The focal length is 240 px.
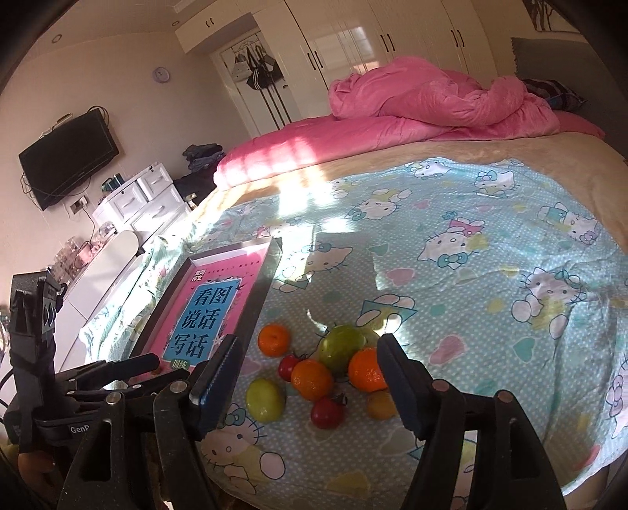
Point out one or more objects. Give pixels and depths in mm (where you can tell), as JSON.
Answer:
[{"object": "heaped pink duvet", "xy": [424, 105], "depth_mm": 490}, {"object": "wall television", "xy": [66, 156]}, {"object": "cartoon-cat sheet", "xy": [471, 297], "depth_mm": 217}]

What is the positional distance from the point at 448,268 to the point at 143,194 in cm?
172.1

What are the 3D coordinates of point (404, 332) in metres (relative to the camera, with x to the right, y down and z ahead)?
(0.096, 0.059, 0.232)

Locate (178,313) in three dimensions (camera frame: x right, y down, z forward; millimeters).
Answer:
(-244, 72, 392)

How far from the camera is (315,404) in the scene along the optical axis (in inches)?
7.69

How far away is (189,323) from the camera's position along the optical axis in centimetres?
35.8

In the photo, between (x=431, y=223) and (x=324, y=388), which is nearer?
(x=324, y=388)

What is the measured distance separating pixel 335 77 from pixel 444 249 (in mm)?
2578

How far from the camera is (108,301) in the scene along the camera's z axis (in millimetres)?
593

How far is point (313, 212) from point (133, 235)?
50.10 inches

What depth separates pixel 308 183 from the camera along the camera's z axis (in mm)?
612

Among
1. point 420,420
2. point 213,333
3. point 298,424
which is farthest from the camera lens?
point 213,333

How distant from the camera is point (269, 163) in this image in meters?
0.805

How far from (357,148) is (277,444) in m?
0.776

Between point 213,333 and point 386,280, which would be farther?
point 213,333

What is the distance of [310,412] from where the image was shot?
206mm

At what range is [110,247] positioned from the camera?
99.8 centimetres

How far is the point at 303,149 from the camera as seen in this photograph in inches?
29.61
